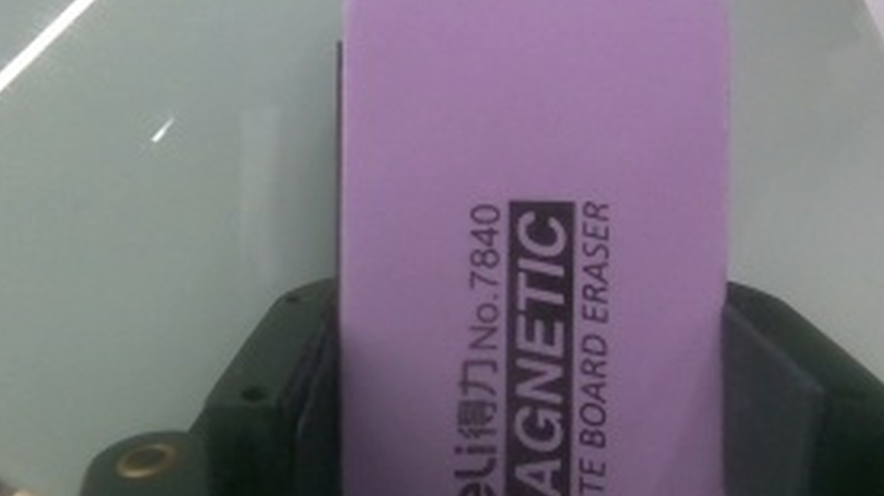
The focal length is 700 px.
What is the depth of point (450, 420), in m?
0.085
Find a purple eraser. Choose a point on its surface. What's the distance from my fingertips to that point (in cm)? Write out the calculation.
Where the fingertips would meet: pixel (514, 334), depth ≈ 11.4 cm
Purple eraser: pixel (536, 65), depth ≈ 8.4 cm
Forward = object depth - fingertip depth = 8.4 - 11.4 = -3.0 cm
Right of the fingertips ≈ 0.0 cm
Down from the fingertips ≈ -3.4 cm
Straight-line distance = √(forward² + right² + down²) = √((-3.0)² + 0.0² + (-3.4)²) = 4.5 cm
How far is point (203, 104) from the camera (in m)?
0.102
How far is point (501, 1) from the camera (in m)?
0.083
